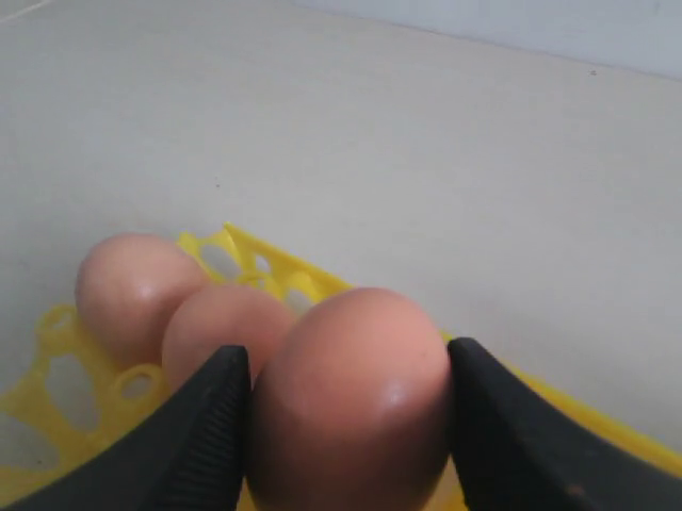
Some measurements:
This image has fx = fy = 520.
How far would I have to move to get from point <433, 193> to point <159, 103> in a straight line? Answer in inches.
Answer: Approximately 9.0 inches.
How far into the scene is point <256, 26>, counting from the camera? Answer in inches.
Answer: Approximately 18.5 inches.
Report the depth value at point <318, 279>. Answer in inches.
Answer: Approximately 8.0 inches.
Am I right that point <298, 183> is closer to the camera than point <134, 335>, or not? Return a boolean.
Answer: False
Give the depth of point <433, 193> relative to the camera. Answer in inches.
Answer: Approximately 11.1 inches.
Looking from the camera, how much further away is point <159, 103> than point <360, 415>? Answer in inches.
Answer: Approximately 11.8 inches.
